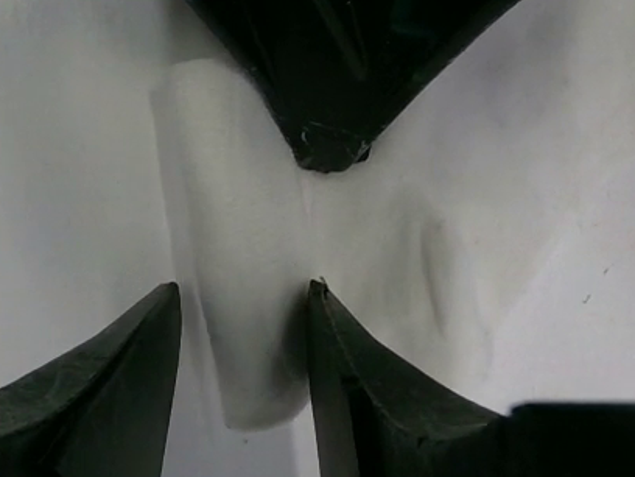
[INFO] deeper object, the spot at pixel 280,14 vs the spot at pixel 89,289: spot at pixel 89,289
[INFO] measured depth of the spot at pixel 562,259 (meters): 0.186
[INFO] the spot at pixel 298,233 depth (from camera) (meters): 0.161
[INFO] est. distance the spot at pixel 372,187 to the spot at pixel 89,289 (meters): 0.078
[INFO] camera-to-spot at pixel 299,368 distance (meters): 0.172
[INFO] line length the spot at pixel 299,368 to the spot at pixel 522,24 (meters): 0.109
